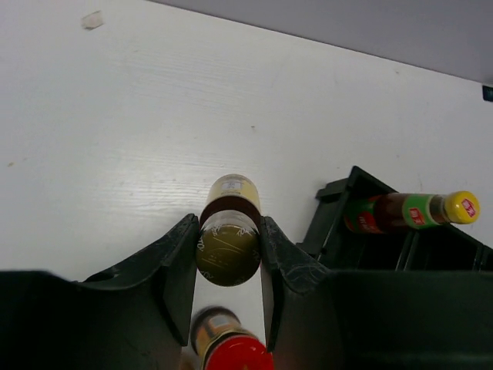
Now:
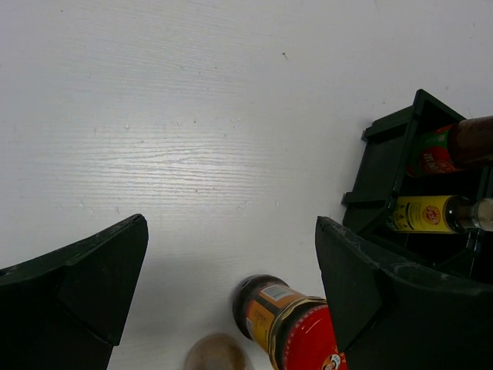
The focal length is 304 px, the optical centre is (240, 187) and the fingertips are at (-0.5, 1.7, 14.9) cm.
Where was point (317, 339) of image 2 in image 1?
[230, 357]
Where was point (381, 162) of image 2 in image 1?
[323, 221]
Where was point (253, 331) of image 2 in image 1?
[198, 349]
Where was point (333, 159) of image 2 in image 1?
[289, 214]
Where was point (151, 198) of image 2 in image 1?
[135, 238]
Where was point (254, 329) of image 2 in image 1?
[199, 348]
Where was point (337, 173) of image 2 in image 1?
[290, 226]
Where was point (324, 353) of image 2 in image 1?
[235, 366]
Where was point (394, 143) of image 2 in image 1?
[334, 206]
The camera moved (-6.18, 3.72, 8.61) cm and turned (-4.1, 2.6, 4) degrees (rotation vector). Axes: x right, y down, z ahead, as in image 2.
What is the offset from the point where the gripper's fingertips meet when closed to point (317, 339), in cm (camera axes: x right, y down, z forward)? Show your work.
In image 1: (230, 357)
Lens distortion: small
Without the rotation = (230, 357) rotated by (4.1, -2.6, -4) degrees = (228, 330)
Disparity in x = 228 - 317 = -89 px
Pixels from centre = 228 - 240 = -12 px
Depth = (focal length * move right - pixels from centre * move ahead) / disparity = (304 * (-6.18) - (-12) * 8.61) / (-89) = (-1878.72 - (-103.32)) / (-89) = -1775.4 / (-89) = 19.9 cm
Right of the camera = (x - centre x) * depth / focal length = (317 - 240) * 19.9 / 304 = 5.0 cm
Down from the camera = (y - centre y) * depth / focal length = (339 - 187) * 19.9 / 304 = 9.9 cm
Offset = (right, down, depth) - fingertips = (5.0, 9.9, 19.9) - (-0.5, 1.7, 14.9) = (5.5, 8.2, 5.0) cm
Would the fingertips close on that exact spot? no
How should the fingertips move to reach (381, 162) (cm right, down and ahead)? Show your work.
In image 1: (323, 221)
Lens distortion: small
Without the rotation = (323, 221) rotated by (4.1, -2.6, -4) degrees = (309, 194)
Disparity in x = 309 - 381 = -72 px
Pixels from centre = 309 - 240 = 69 px
Depth = (focal length * move right - pixels from centre * move ahead) / disparity = (304 * (-6.18) - 69 * 8.61) / (-72) = (-1878.72 - 594.09) / (-72) = -2472.81 / (-72) = 34.3 cm
Right of the camera ≈ 16.1 cm
Down from the camera ≈ -2.9 cm
Offset = (right, down, depth) - fingertips = (16.1, -2.9, 34.3) - (-0.5, 1.7, 14.9) = (16.6, -4.6, 19.4) cm
Would the fingertips close on that exact spot? no
